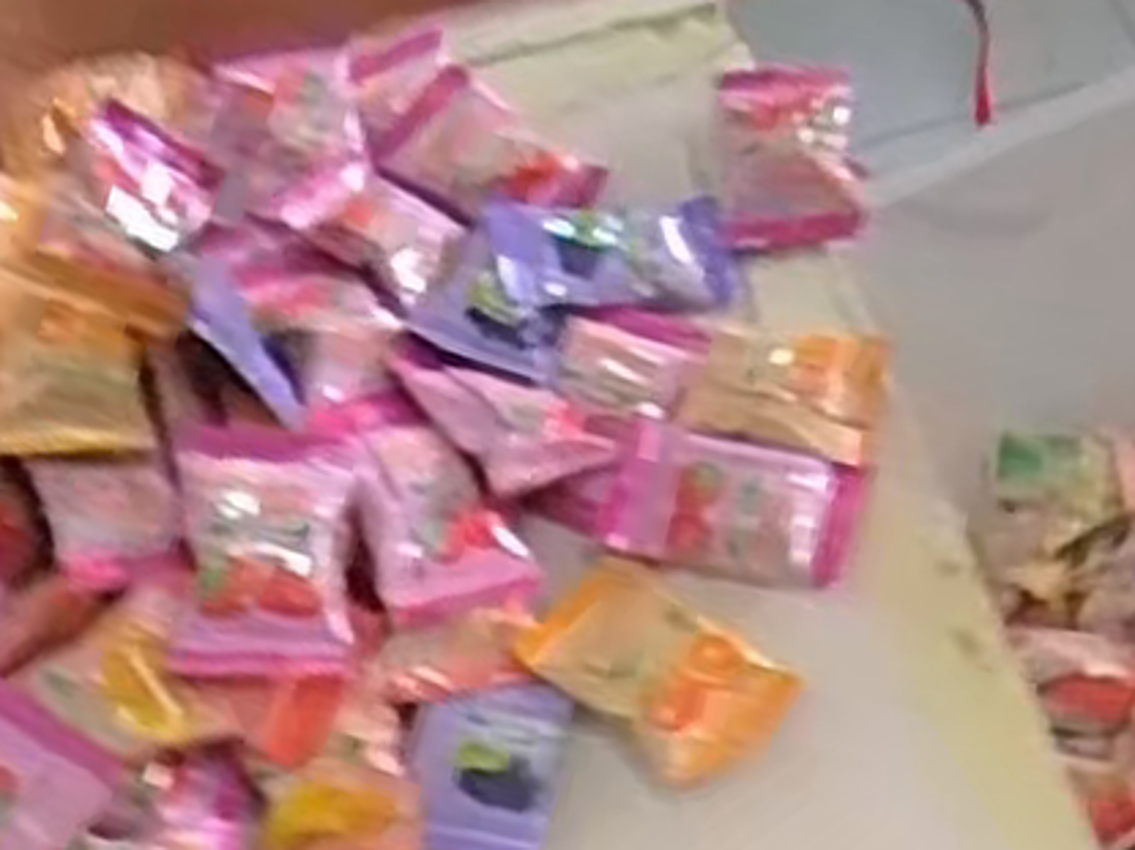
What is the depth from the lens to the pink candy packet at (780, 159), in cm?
49.7
